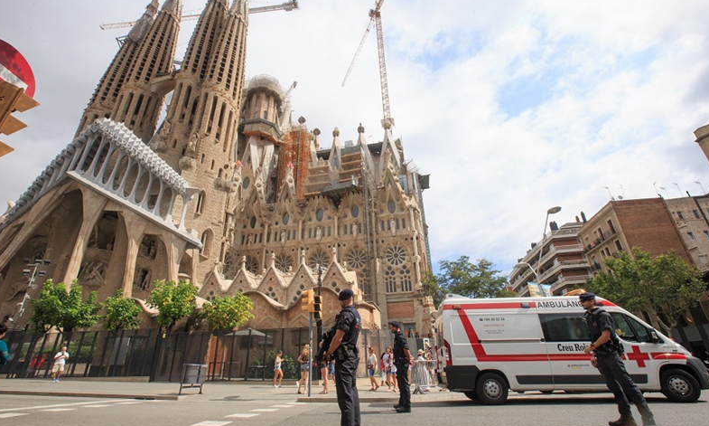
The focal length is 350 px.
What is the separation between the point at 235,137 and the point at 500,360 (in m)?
41.2

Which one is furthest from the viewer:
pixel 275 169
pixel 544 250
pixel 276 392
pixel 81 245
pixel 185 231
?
pixel 275 169

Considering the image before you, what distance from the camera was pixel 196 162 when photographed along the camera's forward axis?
36137mm

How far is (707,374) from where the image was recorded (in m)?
6.33

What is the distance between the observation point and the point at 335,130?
59.1m

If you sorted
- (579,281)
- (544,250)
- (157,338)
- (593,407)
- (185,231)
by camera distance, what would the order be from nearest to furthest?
(593,407)
(157,338)
(185,231)
(579,281)
(544,250)

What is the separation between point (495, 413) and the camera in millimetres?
5514

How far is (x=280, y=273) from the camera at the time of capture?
29.9m

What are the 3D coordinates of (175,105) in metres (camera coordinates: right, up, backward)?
(-20.33, 12.20, -40.16)

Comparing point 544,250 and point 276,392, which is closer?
point 276,392

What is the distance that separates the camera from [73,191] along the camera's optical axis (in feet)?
102

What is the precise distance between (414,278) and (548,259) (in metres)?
18.6

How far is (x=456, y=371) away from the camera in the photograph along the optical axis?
701cm

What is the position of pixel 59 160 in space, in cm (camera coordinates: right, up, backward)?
(-2601, 460, -3106)

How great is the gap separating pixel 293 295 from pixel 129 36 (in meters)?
49.4

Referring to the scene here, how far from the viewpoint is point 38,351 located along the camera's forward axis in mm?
17745

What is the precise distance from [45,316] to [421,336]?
27390 millimetres

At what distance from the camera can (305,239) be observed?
139 ft

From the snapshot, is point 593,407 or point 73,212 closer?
point 593,407

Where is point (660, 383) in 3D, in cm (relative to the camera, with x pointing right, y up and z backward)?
(565, -315, -659)

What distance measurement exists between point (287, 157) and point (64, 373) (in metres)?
40.2

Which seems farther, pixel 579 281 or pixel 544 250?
pixel 544 250

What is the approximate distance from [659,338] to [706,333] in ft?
89.1
